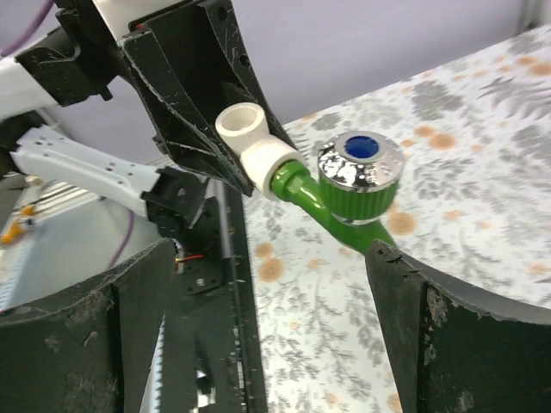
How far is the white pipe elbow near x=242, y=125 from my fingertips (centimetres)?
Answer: 11.4
